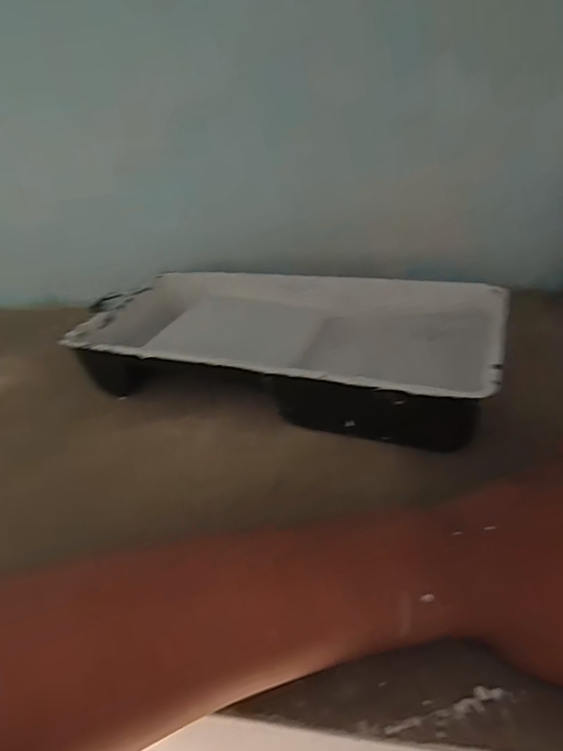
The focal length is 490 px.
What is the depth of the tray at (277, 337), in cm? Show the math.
Opposite edges: (62, 343), (503, 371)
Physical size ≈ 35.9 cm
Size in pixels = √((503 − 62)² + (371 − 343)²) = 442 px
Depth = focal length × physical size / size in pixels = 490 × 35.9 / 442 = 39.8 cm
